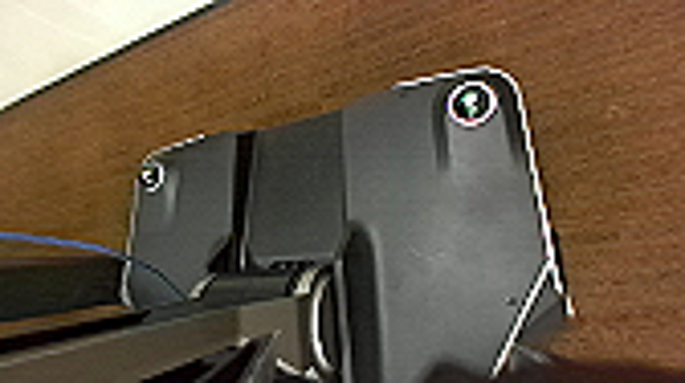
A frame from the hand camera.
<question>In this picture, how far from the camera is pixel <491, 242>?</question>
<answer>41.5 cm</answer>
<question>How long would a straight line from pixel <528, 181> to pixel <426, 120> be?</question>
<answer>14.0 cm</answer>
<question>What distance separates pixel <605, 332> from the camera?</question>
<answer>50.6 cm</answer>
<question>In the actual world, pixel <605, 332> is how far from pixel <328, 83>?</question>
<answer>62.7 cm</answer>
<question>i need the depth for pixel <589, 197></question>
<answer>49.5 cm</answer>
<question>Which lies at a shorter distance from the camera: pixel <528, 181> or pixel <340, 112>?</question>
<answer>pixel <528, 181></answer>
